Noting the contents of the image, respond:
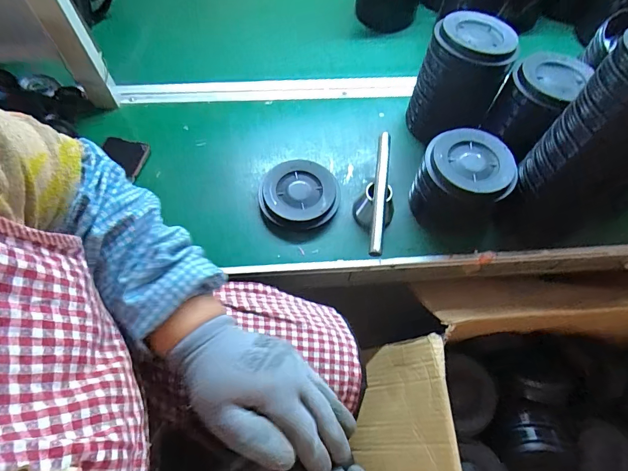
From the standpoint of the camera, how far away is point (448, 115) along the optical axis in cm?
59.7

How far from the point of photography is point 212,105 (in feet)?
2.189

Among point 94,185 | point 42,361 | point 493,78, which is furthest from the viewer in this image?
point 493,78

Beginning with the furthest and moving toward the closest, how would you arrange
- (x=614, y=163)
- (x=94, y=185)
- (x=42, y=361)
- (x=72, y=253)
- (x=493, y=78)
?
(x=493, y=78)
(x=614, y=163)
(x=94, y=185)
(x=72, y=253)
(x=42, y=361)

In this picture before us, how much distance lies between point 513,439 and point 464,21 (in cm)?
63.2

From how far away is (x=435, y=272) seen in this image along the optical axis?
689 millimetres

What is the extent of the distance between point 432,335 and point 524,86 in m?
0.392

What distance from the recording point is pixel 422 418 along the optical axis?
503 mm

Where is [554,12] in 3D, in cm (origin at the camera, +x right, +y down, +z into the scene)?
(51.7, -48.1, 81.1)

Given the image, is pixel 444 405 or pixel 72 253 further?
pixel 444 405

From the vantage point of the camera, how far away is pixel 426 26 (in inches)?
30.35

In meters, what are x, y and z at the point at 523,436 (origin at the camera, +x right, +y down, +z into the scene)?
(0.315, 0.302, 0.566)

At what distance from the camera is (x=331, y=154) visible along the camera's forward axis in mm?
634

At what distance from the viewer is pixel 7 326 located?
198 mm

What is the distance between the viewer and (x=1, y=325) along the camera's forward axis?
7.69 inches

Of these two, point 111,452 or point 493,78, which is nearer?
point 111,452

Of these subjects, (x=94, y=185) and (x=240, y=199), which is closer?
(x=94, y=185)

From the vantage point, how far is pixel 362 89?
0.708m

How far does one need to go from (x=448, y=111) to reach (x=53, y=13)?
582 millimetres

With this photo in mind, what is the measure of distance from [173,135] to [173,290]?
16.54 inches

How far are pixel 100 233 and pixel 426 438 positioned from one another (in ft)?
1.495

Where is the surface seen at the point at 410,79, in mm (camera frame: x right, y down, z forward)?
(180, -290, 700)

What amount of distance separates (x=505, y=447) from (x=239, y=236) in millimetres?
514
